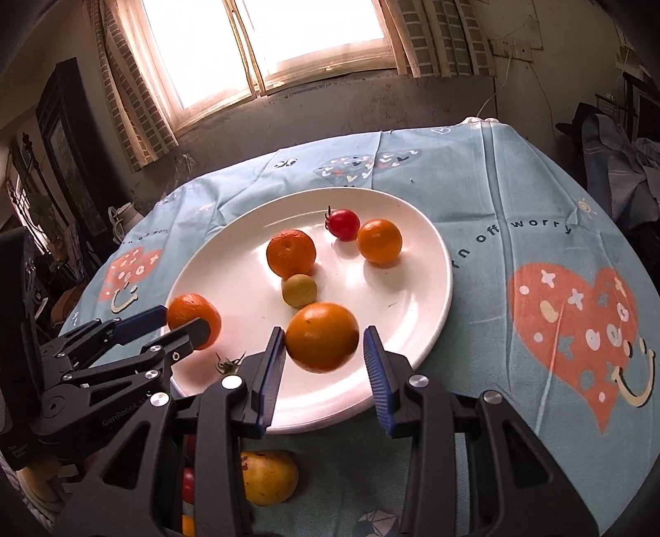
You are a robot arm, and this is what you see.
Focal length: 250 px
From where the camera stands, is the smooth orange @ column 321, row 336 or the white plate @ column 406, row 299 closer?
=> The smooth orange.
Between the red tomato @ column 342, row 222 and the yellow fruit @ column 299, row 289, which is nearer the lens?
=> The yellow fruit.
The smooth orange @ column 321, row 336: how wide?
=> 3.1cm.
